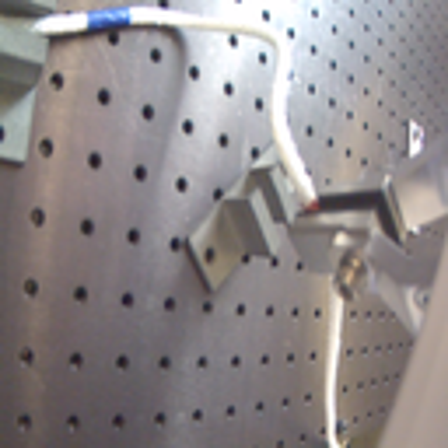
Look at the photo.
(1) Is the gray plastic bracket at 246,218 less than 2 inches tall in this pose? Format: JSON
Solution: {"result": true}
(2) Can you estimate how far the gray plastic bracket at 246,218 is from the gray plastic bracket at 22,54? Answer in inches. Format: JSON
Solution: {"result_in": 5.1}
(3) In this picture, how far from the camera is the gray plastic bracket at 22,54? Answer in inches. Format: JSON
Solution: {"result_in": 5.0}
